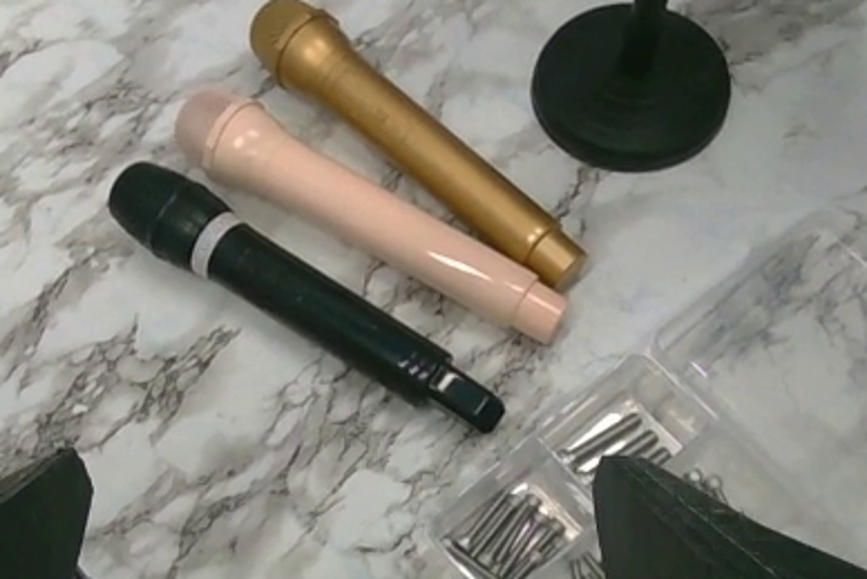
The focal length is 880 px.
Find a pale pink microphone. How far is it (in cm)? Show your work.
Location: (231, 137)
Opposite edges: (182, 107), (553, 336)
Span in the image = √((553 − 182)² + (336 − 107)²) = 436 px
Actual span ≈ 23.3 cm
Depth = focal length × actual span / span in the image = 880 × 23.3 / 436 = 47.0 cm
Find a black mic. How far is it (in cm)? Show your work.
Location: (162, 209)
Opposite edges: (114, 183), (503, 408)
Span in the image = √((503 − 114)² + (408 − 183)²) = 449 px
Actual span ≈ 23.5 cm
Depth = focal length × actual span / span in the image = 880 × 23.5 / 449 = 46.1 cm
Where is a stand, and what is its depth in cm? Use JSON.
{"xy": [633, 79], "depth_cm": 48.1}
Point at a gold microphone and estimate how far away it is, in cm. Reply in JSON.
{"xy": [300, 45], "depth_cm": 48.4}
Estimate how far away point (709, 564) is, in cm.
10.0
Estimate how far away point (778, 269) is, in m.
0.45
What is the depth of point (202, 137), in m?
0.47
